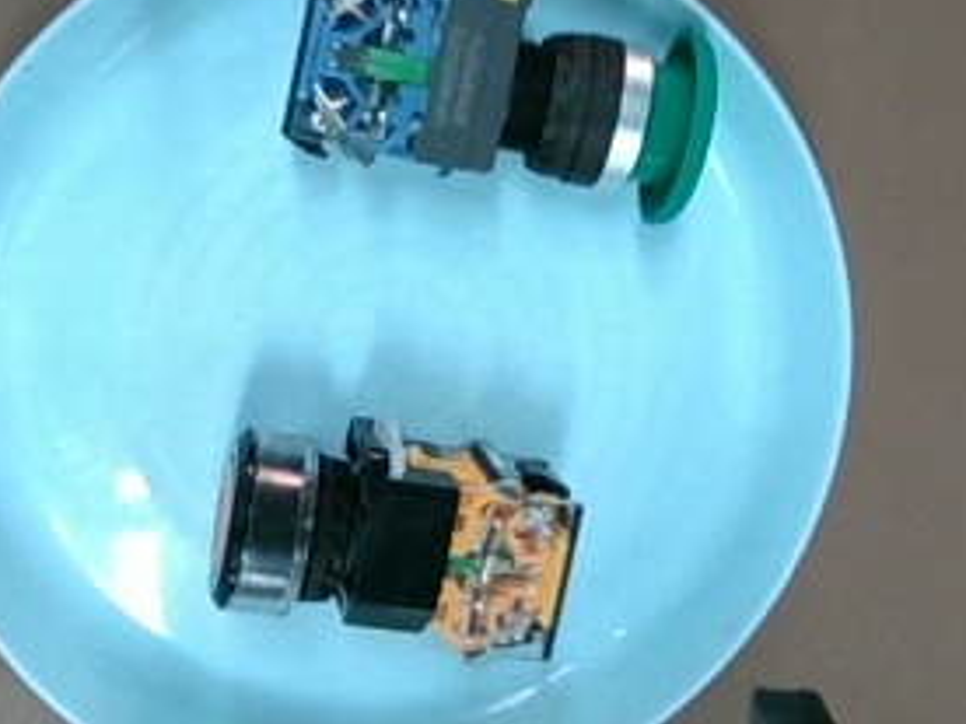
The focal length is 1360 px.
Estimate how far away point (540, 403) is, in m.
0.28
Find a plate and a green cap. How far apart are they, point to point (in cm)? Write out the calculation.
Plate: at (47, 341), depth ~ 26.8 cm
Green cap: at (680, 127), depth ~ 25.7 cm
Gap in the image plane ~ 13.0 cm
Depth gap = 26.8 - 25.7 = 1.1 cm
Total distance = sqrt(gap in the image plane**2 + depth gap**2) = sqrt(13.0**2 + 1.1**2) = 13.0 cm
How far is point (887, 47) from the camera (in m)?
0.29
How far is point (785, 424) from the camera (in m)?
0.28
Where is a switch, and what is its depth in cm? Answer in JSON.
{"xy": [404, 540], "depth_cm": 25.2}
